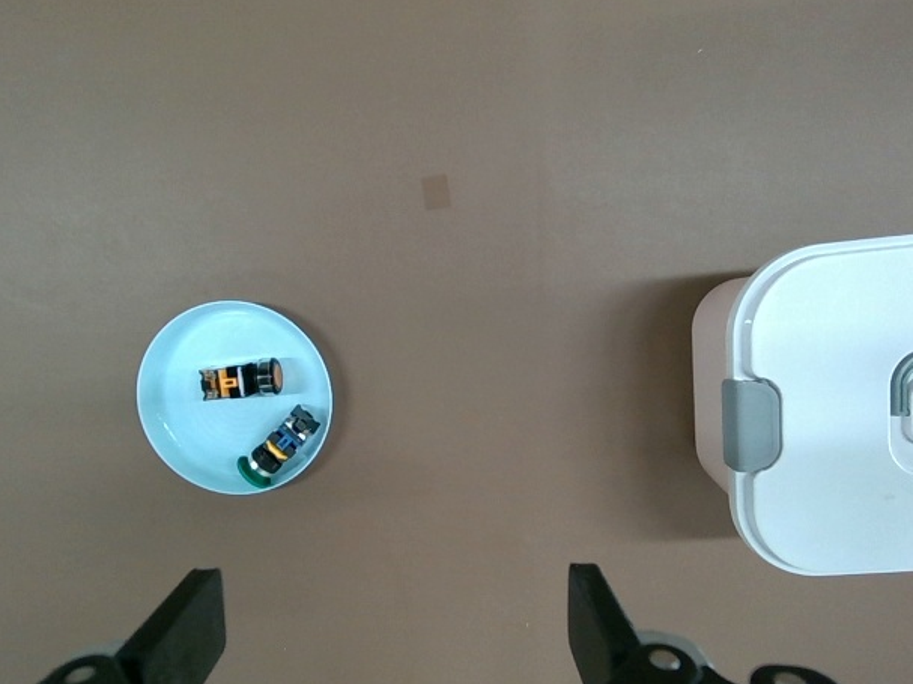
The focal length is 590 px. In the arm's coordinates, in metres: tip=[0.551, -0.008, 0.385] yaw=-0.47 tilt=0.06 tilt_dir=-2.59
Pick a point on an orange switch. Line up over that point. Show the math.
Orange switch: at (239, 382)
Spot straight below the gripper: (438, 365)
Gap right in the picture ≈ -0.176 m
Gap up in the picture ≈ -0.007 m
Picture right, in the arm's axes = (cos(yaw), sin(yaw)) = (cos(-0.47), sin(-0.47)) = (0.892, -0.453)
Picture up, in the arm's axes = (-sin(yaw), cos(yaw)) = (0.453, 0.892)
Move = gap right × picture right + gap up × picture up = -0.176 × (0.892, -0.453) + (-0.007) × (0.453, 0.892) = (-0.160, 0.073) m
New position = tip + move = (0.551, -0.008) + (-0.160, 0.073) = (0.391, 0.065) m
Length of the move = √((-0.160)² + 0.073²) = 0.176 m
Lined up already (within 0.02 m)? 0.176 ≥ 0.02, so no
